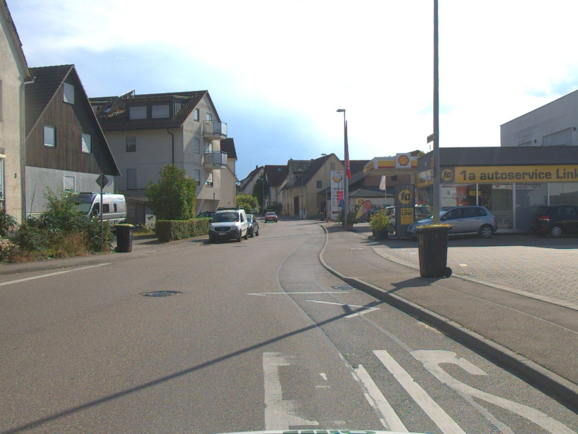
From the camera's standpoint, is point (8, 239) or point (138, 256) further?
point (138, 256)

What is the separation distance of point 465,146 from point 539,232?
536cm

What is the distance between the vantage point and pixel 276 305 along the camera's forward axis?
31.1 feet

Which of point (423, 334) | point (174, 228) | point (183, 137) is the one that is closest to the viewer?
point (423, 334)

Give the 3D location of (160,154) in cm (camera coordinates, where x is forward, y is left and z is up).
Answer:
(5174, 1140, 523)

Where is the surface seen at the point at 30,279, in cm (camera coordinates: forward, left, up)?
(1375, 606, -139)

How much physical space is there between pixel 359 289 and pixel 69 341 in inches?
238

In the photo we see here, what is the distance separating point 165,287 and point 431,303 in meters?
5.65

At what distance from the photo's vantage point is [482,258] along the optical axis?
15.5 m

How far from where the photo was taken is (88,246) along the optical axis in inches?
835

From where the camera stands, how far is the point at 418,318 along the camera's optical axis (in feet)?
27.6

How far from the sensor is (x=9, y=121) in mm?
21735

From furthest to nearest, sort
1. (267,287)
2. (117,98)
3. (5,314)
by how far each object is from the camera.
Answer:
(117,98) > (267,287) > (5,314)

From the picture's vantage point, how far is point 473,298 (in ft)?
29.8

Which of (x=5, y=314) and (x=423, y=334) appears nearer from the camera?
(x=423, y=334)

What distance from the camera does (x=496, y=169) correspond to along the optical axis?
29008 millimetres

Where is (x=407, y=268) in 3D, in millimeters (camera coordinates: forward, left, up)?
(14353, -2928, -1198)

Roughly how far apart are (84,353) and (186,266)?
10.6m

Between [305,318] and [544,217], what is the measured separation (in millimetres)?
21881

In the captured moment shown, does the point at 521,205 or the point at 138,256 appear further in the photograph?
the point at 521,205

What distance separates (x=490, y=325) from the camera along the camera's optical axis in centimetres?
712

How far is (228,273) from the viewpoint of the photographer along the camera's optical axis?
14.6 meters

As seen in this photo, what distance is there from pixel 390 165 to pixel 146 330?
1648 inches
